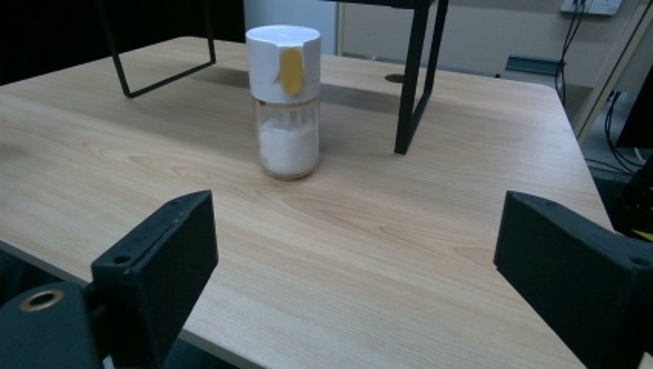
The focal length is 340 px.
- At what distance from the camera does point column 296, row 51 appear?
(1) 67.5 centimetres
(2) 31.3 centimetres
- 2
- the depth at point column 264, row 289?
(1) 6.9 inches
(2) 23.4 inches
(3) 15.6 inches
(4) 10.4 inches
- 4
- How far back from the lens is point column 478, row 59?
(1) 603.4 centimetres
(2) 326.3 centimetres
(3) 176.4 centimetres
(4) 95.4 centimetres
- 3
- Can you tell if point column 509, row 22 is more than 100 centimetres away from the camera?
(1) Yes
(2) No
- 1
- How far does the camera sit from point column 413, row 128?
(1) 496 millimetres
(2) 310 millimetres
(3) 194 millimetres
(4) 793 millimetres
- 1
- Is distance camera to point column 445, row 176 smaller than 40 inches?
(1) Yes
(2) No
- 1
